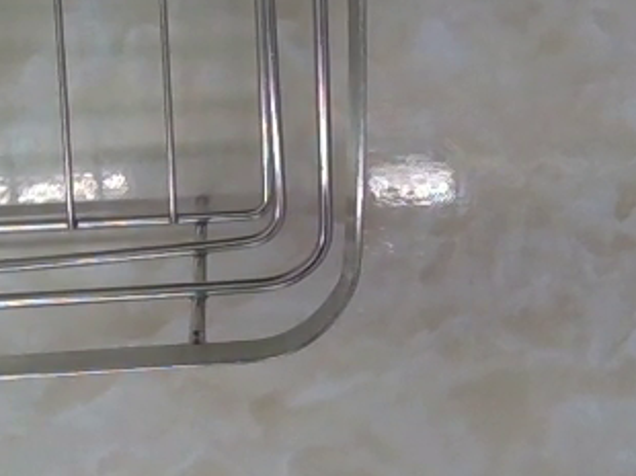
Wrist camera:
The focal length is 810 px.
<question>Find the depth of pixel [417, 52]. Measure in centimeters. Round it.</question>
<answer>27</answer>
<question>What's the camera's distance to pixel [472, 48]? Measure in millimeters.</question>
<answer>273</answer>
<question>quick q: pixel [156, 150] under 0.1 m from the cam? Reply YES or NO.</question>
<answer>NO</answer>
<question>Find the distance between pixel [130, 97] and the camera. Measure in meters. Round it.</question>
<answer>0.26</answer>
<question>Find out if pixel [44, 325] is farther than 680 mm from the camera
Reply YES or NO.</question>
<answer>NO</answer>
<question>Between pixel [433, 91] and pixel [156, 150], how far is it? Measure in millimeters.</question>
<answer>95</answer>
